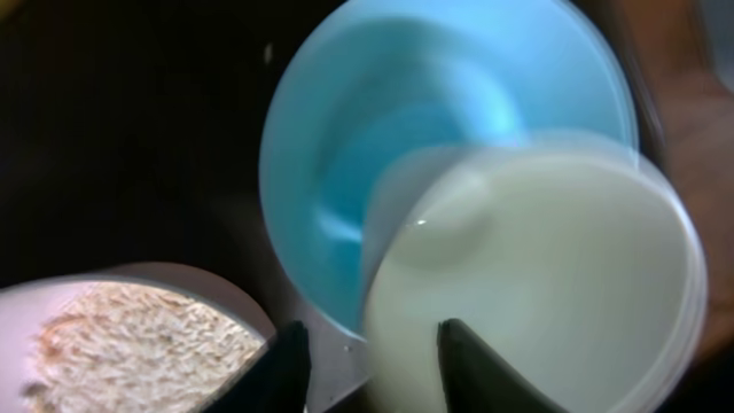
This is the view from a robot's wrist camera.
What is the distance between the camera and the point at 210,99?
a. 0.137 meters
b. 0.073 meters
a. 0.137 meters
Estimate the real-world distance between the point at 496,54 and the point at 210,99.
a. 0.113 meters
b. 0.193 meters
a. 0.113 meters
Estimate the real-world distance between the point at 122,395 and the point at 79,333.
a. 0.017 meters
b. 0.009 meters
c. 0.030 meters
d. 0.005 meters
c. 0.030 meters
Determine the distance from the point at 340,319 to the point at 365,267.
0.026 meters
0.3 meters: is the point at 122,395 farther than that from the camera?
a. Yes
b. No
b. No
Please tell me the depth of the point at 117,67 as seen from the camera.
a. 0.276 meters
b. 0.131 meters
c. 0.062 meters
b. 0.131 meters
